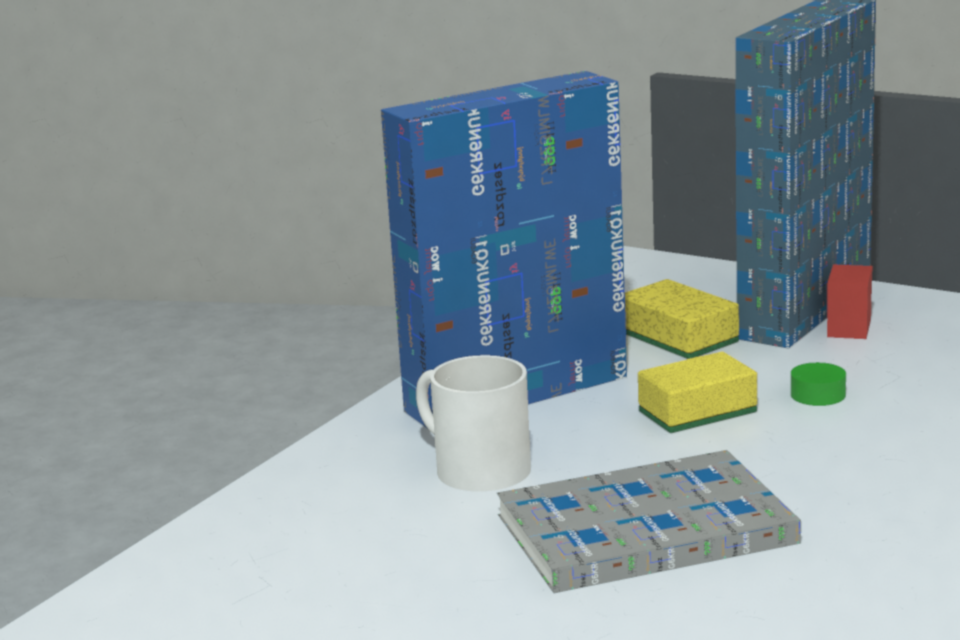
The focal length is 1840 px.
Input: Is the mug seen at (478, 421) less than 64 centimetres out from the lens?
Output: no
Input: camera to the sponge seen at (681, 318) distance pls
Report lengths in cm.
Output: ~176 centimetres
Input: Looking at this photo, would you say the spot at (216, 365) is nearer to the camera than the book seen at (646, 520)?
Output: no
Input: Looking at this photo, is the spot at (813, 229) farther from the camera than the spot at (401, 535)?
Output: yes
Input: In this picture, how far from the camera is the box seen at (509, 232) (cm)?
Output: ~162 centimetres
